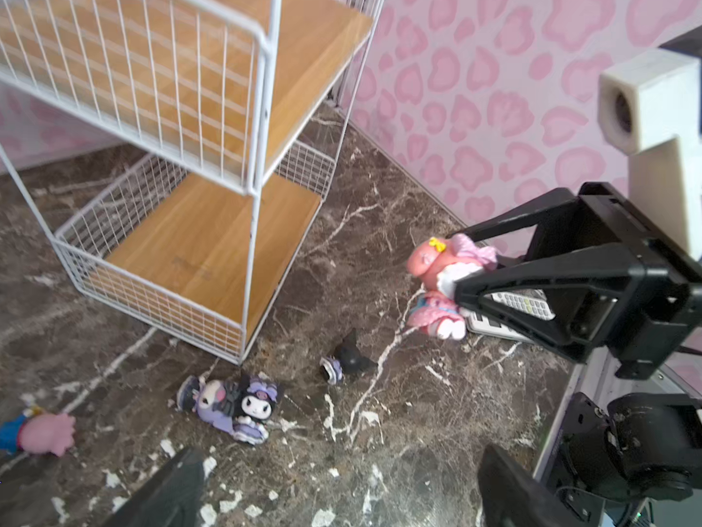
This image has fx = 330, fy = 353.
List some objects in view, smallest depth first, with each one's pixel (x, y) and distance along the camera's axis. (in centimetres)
- small black figurine: [257, 403]; 32.8 cm
- purple black figurine: [240, 409]; 32.9 cm
- small black figurine: [346, 358]; 38.7 cm

